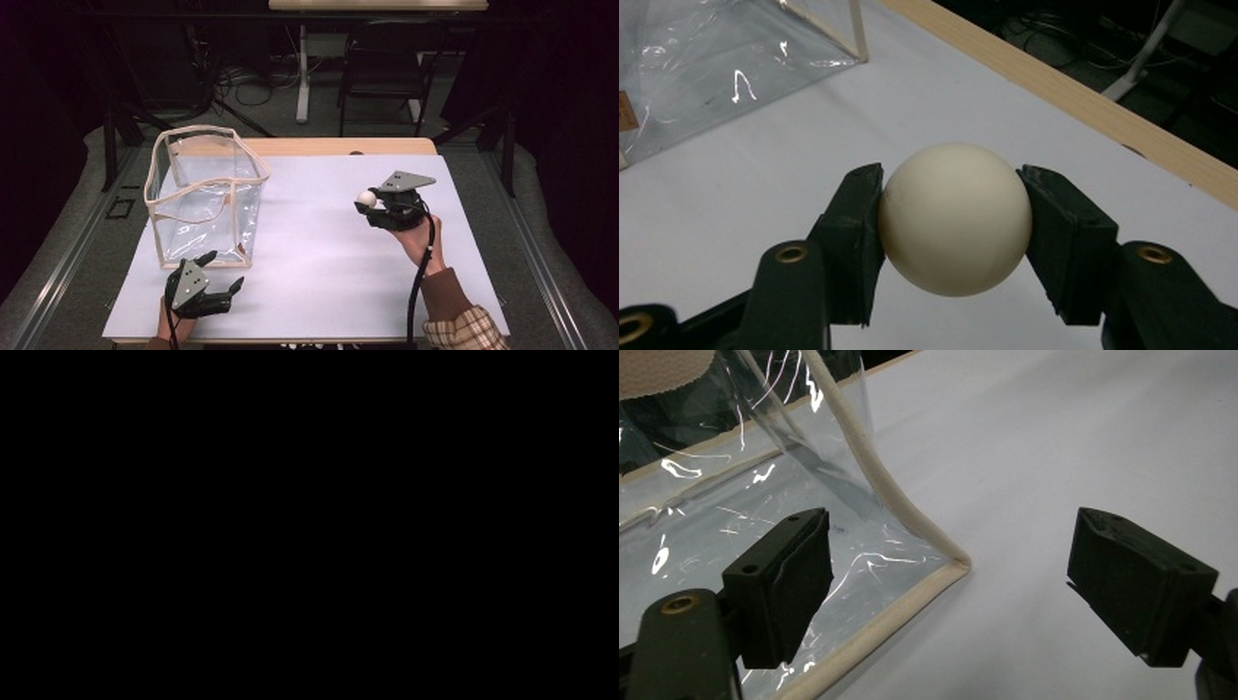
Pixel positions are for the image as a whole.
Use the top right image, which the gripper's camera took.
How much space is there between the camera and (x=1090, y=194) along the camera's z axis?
0.306 meters

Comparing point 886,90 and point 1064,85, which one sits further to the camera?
point 1064,85

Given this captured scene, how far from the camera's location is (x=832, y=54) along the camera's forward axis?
0.398m

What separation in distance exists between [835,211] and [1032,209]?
4.8 cm

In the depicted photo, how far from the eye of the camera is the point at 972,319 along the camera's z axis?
23.1 cm

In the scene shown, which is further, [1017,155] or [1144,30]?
[1144,30]

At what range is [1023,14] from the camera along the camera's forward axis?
183.2 cm

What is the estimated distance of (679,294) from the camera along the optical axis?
8.69 inches

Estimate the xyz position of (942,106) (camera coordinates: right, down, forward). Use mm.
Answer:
(13, -68, 360)

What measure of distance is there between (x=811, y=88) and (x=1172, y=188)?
34.7cm

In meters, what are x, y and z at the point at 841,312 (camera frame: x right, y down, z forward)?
(-0.018, 0.029, 0.076)

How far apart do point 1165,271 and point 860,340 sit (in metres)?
0.192

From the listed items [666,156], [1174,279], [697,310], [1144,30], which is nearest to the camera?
[1174,279]

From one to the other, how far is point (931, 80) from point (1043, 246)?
1.063 feet

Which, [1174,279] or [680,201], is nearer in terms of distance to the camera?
[1174,279]

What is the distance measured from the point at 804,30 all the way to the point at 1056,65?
1.375 m

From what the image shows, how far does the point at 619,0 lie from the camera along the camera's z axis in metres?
0.412

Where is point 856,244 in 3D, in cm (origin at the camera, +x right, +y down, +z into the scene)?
(-1.4, 1.4, 7.1)

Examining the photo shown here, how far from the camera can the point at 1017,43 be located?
1.645 m

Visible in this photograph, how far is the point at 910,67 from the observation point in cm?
39.6

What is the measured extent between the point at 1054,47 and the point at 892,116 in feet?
5.089

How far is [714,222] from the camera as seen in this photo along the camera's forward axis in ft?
0.833

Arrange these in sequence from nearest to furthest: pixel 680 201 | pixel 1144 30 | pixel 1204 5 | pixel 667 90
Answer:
pixel 680 201 → pixel 667 90 → pixel 1204 5 → pixel 1144 30
